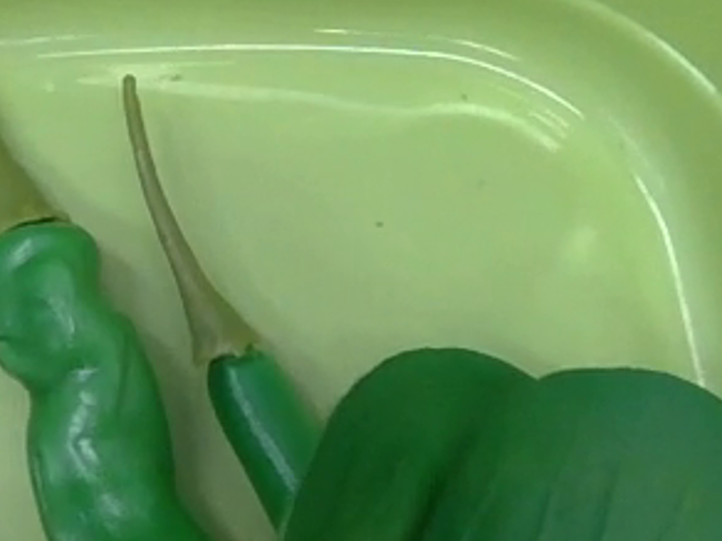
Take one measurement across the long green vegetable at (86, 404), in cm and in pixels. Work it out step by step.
Real span ≈ 2.1 cm
Endpoints: (28, 429), (153, 376)
Span in the image = sqrt((153 - 28)^2 + (429 - 376)^2) = 136 px
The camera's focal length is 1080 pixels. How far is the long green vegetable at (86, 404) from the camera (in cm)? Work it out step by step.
Distance from the camera = focal length * real span / span in the image = 1080 * 2.1 / 136 = 16.7 cm
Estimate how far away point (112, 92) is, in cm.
19.8
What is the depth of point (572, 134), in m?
0.199
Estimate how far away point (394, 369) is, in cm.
15.1
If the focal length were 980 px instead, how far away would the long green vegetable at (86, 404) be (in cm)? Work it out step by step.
Distance from the camera = focal length * real span / span in the image = 980 * 2.1 / 136 = 15.1 cm
